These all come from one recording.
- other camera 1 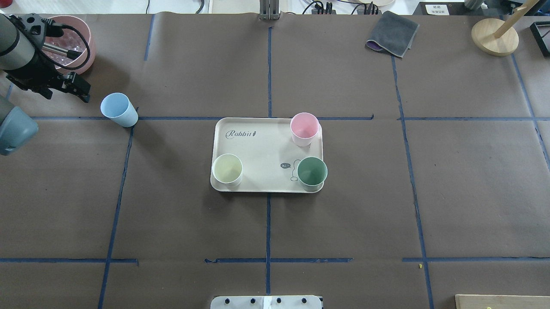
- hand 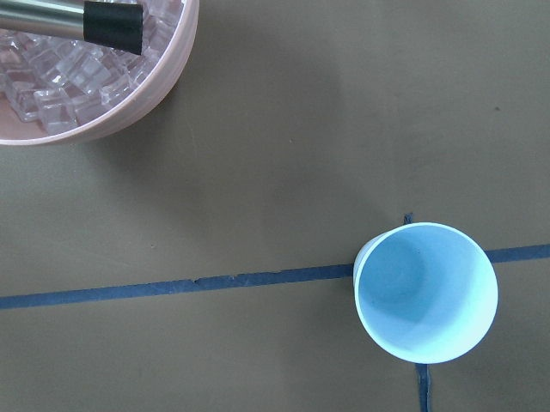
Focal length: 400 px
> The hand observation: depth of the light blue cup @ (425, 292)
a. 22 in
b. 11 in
b
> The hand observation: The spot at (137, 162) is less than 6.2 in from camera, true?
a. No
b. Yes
a
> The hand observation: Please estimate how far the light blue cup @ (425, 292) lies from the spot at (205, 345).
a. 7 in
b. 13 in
a
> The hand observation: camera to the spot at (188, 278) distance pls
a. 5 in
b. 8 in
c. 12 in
c
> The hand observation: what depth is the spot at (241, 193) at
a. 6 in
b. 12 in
b
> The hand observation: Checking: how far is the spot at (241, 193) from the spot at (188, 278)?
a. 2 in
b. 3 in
b
